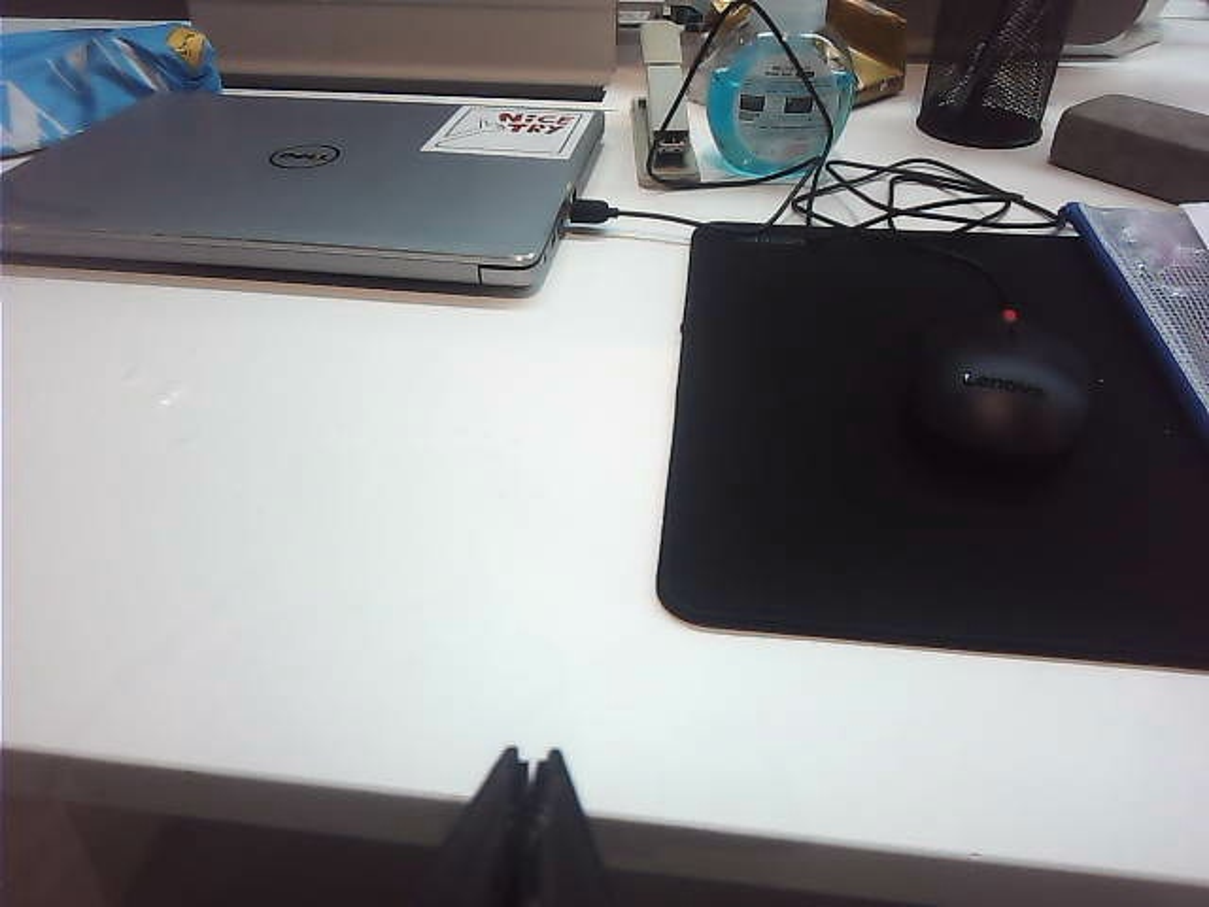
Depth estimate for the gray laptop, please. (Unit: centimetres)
46.3
